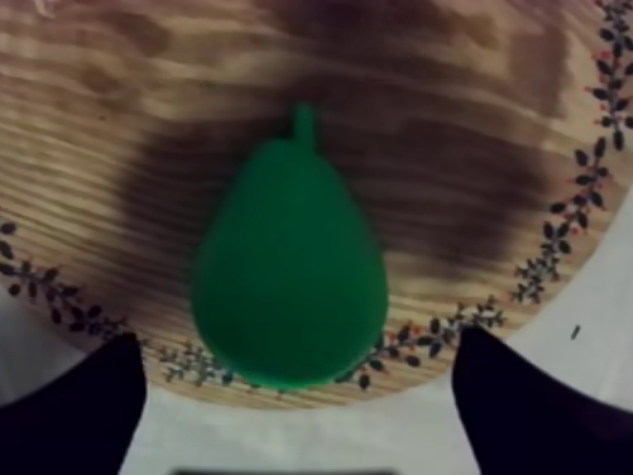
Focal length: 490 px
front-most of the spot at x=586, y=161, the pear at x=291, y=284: The pear at x=291, y=284.
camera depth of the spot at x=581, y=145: 0.170 m.
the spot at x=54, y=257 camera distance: 0.178 m.
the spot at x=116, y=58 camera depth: 0.156 m.
